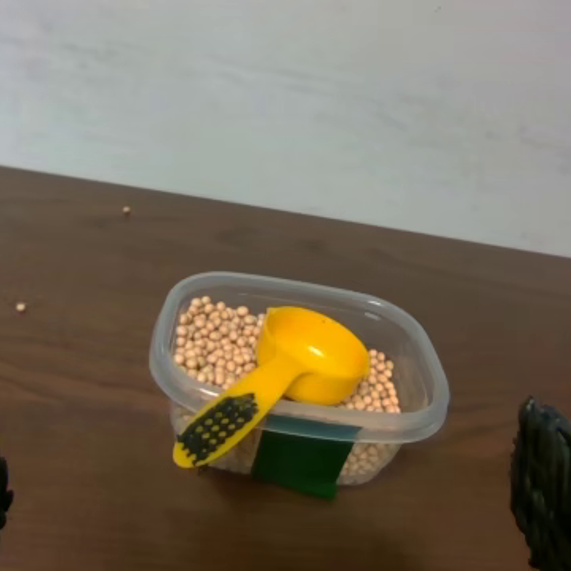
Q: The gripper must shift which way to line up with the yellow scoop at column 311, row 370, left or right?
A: Right.
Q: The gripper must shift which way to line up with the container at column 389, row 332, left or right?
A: Right.
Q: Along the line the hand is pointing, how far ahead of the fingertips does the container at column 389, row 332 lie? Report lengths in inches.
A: Approximately 8.4 inches.
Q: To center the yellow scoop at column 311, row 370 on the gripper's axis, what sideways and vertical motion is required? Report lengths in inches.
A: Right: 1.3 inches, then down: 3.1 inches.
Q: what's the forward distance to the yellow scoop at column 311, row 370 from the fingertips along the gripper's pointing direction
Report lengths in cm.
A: Approximately 14.9 centimeters.
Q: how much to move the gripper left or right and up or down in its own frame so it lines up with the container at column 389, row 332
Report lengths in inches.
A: Right: 3.5 inches, then down: 3.7 inches.
